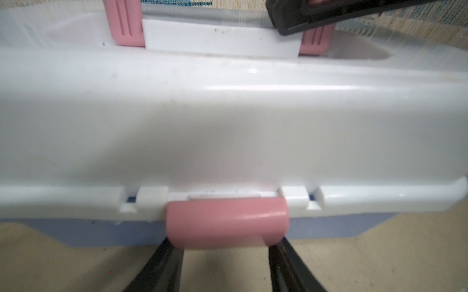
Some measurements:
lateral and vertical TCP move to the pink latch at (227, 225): right: 0 centimeters, up: 3 centimeters
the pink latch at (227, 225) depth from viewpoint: 6 centimeters
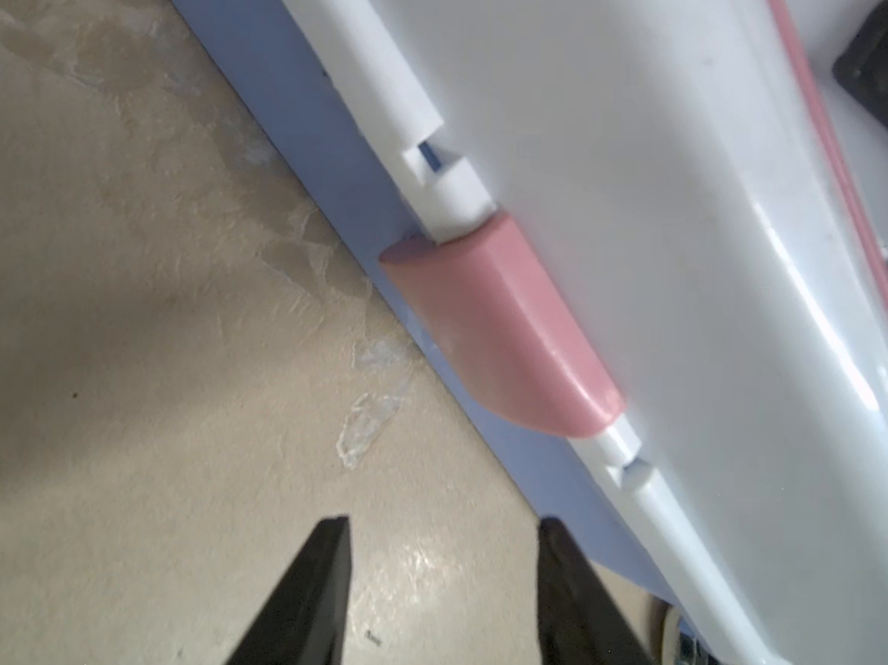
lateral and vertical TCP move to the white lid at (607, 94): right: 2 centimeters, up: 8 centimeters
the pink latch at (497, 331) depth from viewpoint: 10 centimeters
